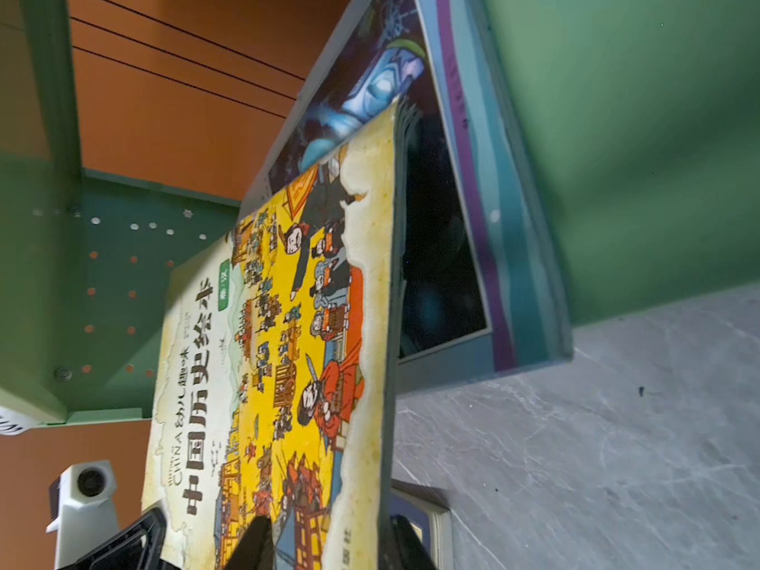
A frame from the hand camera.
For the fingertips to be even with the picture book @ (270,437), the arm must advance 5.6 centimeters.
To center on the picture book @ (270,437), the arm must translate left.
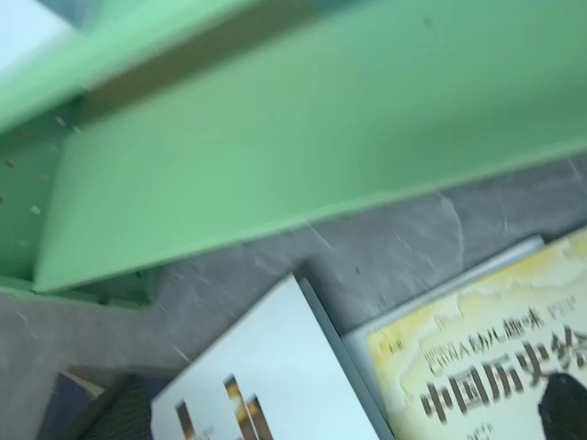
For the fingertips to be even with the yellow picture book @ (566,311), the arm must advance 14.7 centimeters.
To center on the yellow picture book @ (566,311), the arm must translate right.
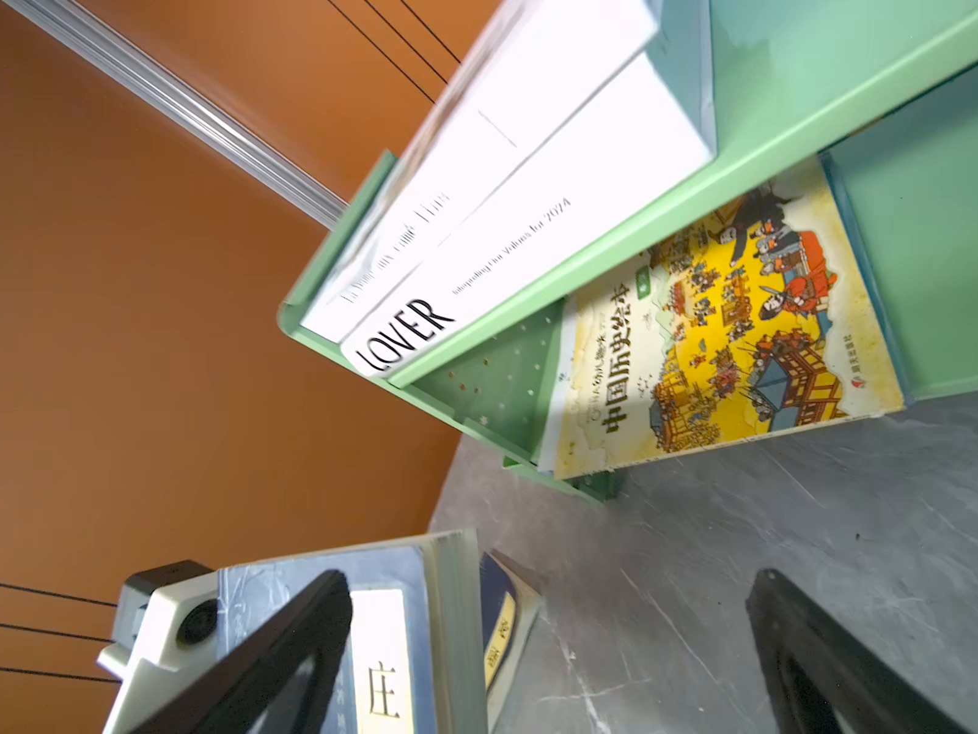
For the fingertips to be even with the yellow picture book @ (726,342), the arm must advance 19.4 centimeters.
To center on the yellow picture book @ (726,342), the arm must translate right.
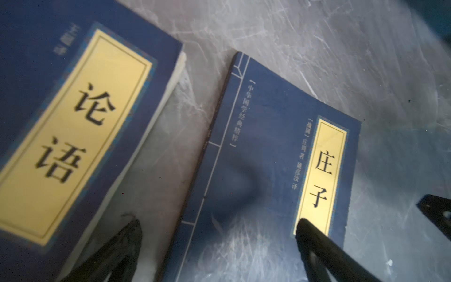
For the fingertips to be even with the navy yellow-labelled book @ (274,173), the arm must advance 3.7 centimeters.
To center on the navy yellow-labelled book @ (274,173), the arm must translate right.
